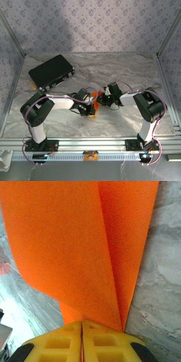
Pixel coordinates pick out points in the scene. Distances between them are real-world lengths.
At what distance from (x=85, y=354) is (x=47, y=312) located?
88 millimetres

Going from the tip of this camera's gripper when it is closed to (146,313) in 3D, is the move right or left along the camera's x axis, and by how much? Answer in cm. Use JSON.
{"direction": "right", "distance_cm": 2.8}

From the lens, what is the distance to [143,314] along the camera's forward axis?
0.211ft

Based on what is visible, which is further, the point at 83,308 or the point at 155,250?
the point at 83,308

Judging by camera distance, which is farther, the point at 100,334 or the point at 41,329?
the point at 41,329

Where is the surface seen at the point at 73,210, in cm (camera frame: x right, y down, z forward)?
(-0.8, -3.0, 7.2)

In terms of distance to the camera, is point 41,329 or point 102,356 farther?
point 41,329

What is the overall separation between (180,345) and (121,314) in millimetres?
25

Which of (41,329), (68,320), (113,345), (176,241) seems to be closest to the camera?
(176,241)

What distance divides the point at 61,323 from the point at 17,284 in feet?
0.342

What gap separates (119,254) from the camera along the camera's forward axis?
0.064 meters

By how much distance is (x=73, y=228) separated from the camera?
7.5cm

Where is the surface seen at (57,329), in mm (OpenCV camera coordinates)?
(-18, 31, 78)

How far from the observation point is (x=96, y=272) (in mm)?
74

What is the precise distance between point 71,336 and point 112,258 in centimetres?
4.2

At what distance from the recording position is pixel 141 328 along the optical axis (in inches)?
2.63

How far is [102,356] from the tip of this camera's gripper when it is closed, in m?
0.035

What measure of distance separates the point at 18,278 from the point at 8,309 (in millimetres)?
128

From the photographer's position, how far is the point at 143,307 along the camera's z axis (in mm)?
64

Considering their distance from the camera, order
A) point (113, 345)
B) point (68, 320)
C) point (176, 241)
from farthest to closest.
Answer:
point (68, 320)
point (113, 345)
point (176, 241)

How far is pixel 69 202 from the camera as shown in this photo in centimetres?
7.2

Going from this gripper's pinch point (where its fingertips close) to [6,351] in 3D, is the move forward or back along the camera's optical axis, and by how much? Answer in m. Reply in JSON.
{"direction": "forward", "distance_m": 0.053}

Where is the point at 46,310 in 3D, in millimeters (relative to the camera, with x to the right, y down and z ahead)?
(-42, 37, 138)

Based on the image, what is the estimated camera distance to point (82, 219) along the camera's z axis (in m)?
0.071

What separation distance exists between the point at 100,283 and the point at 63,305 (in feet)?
0.137

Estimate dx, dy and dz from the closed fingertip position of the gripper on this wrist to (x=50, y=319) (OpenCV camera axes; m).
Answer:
(-0.033, 0.010, 0.043)

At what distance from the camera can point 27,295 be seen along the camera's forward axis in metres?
0.169
